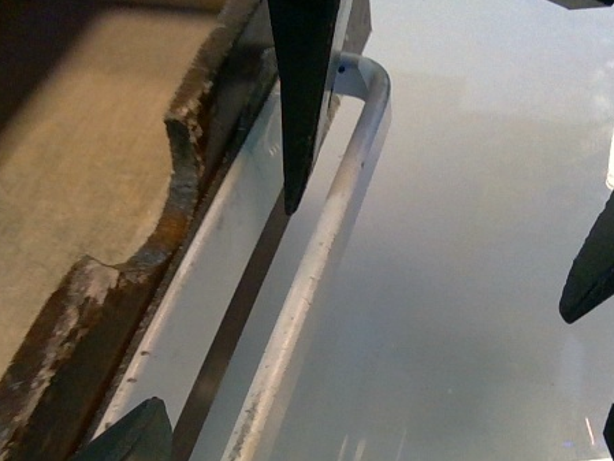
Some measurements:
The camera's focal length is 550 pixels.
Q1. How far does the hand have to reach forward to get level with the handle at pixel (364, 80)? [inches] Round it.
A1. 4 in.

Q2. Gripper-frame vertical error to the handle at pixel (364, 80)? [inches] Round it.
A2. Up 2 in.

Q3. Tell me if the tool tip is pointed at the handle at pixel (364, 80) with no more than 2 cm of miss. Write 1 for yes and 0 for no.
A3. 0

